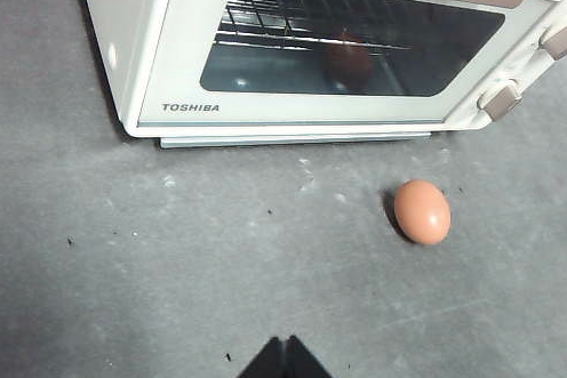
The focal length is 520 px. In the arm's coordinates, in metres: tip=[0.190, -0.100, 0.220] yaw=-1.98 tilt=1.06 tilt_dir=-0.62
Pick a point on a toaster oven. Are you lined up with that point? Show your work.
Toaster oven: at (357, 47)
Going straight down, the gripper lands: below the picture
Offset right in the picture ~ 0.082 m
Offset up in the picture ~ 0.273 m
Picture right, in the arm's axes = (cos(yaw), sin(yaw)) = (cos(-1.98), sin(-1.98)) = (-0.398, -0.917)
Picture up, in the arm's axes = (-sin(yaw), cos(yaw)) = (0.917, -0.398)
Move = offset right * picture right + offset up * picture up = 0.082 * (-0.398, -0.917) + 0.273 * (0.917, -0.398) = (0.218, -0.184) m
New position = tip + move = (0.190, -0.100) + (0.218, -0.184) = (0.408, -0.284) m
Distance to move = sqrt(0.218**2 + (-0.184)**2) = 0.285 m
Lined up (within 0.02 m)? 0.285 >= 0.02, so no
